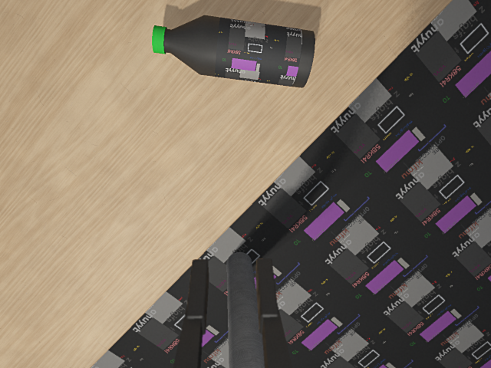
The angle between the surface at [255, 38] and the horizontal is 21°.
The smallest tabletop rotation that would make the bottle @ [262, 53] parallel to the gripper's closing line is 7°.
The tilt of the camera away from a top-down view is 17°.
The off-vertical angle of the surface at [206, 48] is 80°.
